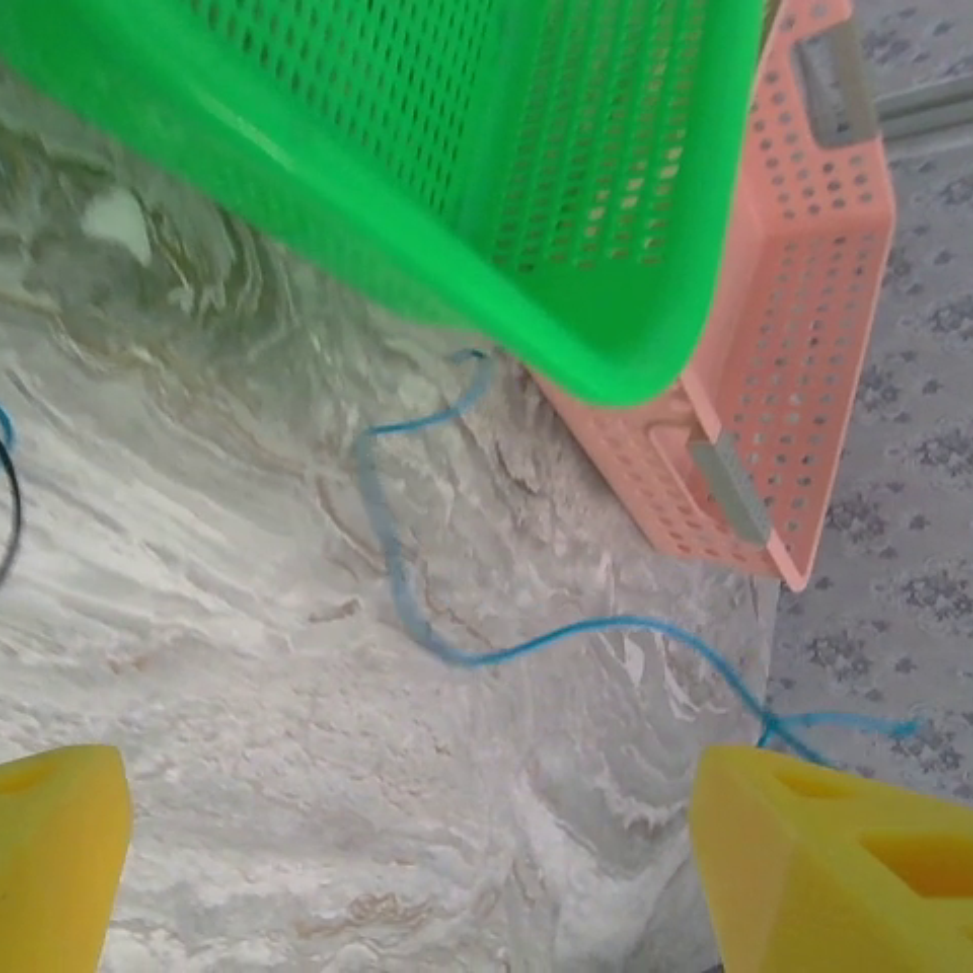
- the green basket at <446, 183> distance (gripper tips): 0.275 m
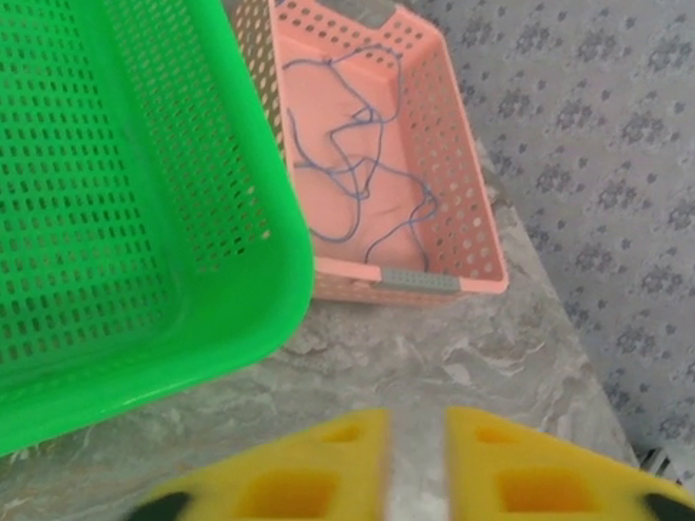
- the pink basket at <466, 169> distance (gripper tips): 0.446 m
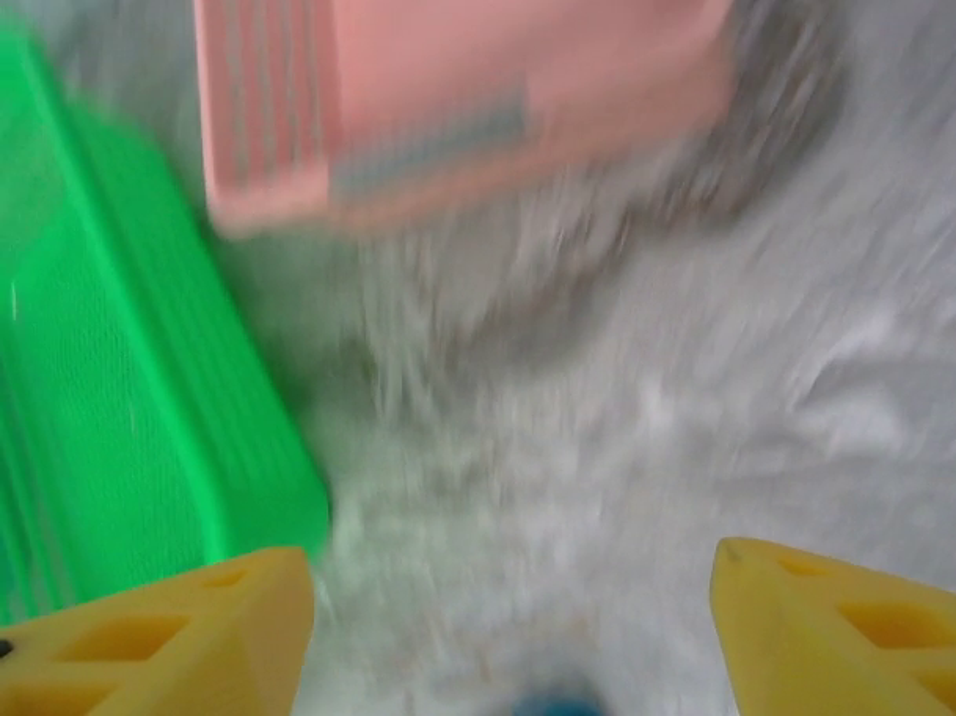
- the pink basket at <454, 73> distance (gripper tips): 0.261 m
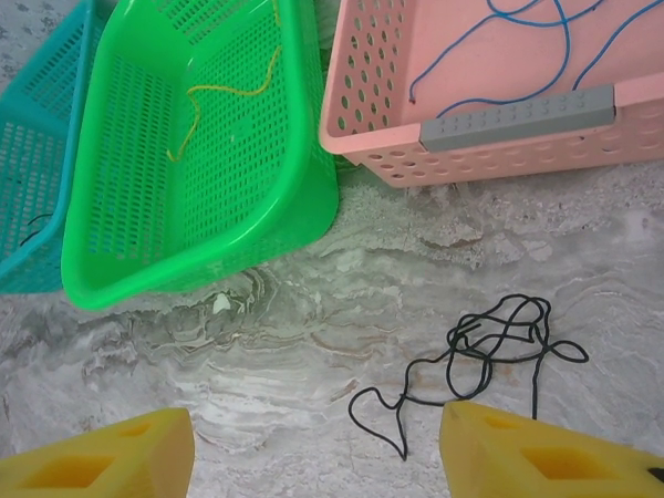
- the pink basket at <376, 134> distance (gripper tips): 0.172 m
